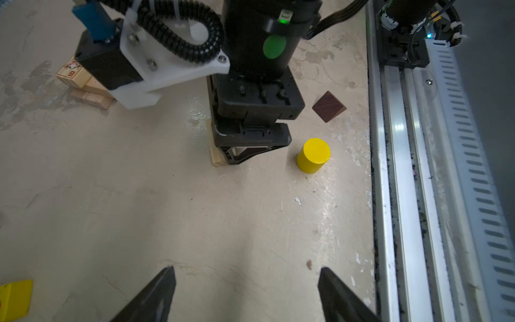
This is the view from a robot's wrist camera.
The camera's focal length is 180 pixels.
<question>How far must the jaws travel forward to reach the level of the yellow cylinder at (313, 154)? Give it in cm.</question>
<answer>11.5</answer>
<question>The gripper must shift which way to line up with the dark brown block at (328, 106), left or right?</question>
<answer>right</answer>
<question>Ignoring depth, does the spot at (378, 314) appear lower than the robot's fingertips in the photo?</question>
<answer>Yes.</answer>
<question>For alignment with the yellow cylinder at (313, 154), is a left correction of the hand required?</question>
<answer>No.</answer>
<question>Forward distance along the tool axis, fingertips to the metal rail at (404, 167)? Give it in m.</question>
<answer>0.130</answer>
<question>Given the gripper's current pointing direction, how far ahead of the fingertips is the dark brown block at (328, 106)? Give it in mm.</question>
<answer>185</answer>
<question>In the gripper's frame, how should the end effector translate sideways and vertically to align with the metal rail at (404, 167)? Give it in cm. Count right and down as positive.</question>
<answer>(19.8, 2.6)</answer>
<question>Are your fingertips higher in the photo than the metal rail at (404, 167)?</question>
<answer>No.</answer>
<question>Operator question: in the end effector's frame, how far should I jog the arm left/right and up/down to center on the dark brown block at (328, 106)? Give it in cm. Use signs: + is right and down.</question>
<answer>(11.4, -3.3)</answer>
